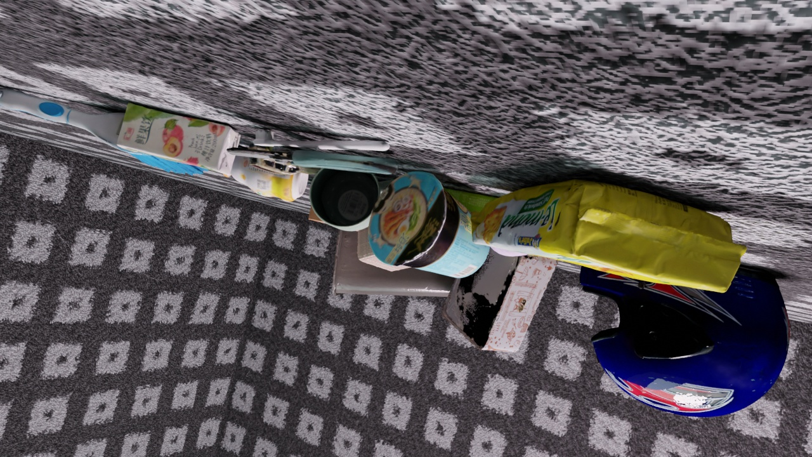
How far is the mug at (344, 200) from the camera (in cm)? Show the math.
Opposite edges: (311, 183), (389, 183)
True size across the view ~ 9.8 cm
Size in pixels = 389 - 311 = 78 px
Focal length ~ 580 px
Depth = focal length * true size / size in pixels = 580 * 9.8 / 78 = 72.9 cm
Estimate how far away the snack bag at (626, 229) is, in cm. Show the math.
Opposite edges: (475, 213), (741, 262)
True size across the view ~ 25.8 cm
Size in pixels = sqrt((741 - 475)**2 + (262 - 213)**2) = 270 px
Depth = focal length * true size / size in pixels = 580 * 25.8 / 270 = 55.4 cm
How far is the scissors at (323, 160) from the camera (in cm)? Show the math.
Opposite edges: (228, 152), (396, 166)
True size across the view ~ 17.6 cm
Size in pixels = sqrt((396 - 228)**2 + (166 - 152)**2) = 169 px
Depth = focal length * true size / size in pixels = 580 * 17.6 / 169 = 60.4 cm
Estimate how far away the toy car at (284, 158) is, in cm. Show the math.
Opposite edges: (252, 163), (320, 168)
True size across the view ~ 8.3 cm
Size in pixels = sqrt((320 - 252)**2 + (168 - 163)**2) = 68 px
Depth = focal length * true size / size in pixels = 580 * 8.3 / 68 = 70.8 cm
